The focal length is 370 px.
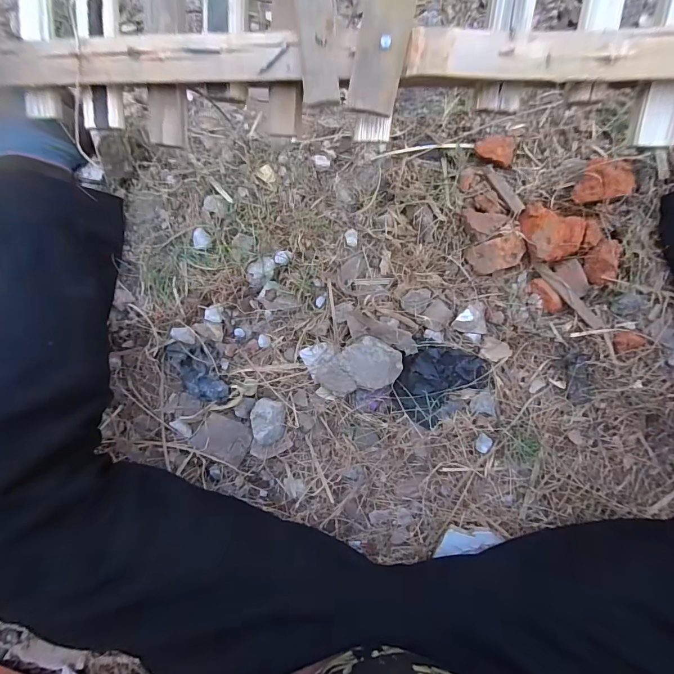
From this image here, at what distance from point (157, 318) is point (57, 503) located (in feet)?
0.741

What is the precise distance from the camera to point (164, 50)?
17.3 centimetres

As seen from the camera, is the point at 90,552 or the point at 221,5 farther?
the point at 90,552

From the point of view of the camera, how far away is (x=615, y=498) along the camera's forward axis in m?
0.401

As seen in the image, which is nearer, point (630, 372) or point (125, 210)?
point (630, 372)

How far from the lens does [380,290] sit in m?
0.431

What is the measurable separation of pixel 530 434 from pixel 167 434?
45.0 centimetres

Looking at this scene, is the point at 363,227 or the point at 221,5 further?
the point at 363,227

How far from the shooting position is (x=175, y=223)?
18.67 inches

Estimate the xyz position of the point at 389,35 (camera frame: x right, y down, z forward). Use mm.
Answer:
(22, -127, 155)

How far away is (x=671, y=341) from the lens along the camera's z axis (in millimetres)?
383

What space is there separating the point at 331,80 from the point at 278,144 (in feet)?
1.037

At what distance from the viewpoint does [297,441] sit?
483mm

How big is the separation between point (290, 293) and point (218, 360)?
0.133 meters

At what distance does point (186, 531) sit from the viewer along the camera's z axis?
1.293ft

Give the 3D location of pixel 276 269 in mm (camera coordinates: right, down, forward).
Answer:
(-74, -82, 448)

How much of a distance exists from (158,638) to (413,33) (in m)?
0.526

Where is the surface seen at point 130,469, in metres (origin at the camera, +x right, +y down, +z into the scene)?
(-0.211, 0.135, 0.376)

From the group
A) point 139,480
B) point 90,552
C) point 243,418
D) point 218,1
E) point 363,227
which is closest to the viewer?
point 218,1

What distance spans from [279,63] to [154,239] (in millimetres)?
375

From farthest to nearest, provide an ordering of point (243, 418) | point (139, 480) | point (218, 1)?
point (243, 418), point (139, 480), point (218, 1)

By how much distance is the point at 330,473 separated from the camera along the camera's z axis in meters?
0.476

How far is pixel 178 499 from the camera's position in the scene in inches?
15.45
